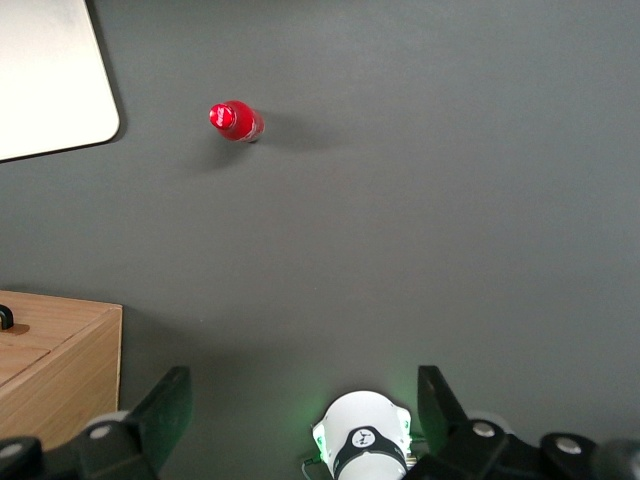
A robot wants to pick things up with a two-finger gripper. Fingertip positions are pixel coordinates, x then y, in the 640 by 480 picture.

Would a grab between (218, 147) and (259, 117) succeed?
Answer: No

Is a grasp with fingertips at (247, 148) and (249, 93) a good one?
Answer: No

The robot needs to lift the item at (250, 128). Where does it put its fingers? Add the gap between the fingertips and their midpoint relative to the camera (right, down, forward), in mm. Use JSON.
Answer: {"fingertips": [[223, 143], [241, 100]], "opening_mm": 57, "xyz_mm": [-114, -146, 476]}

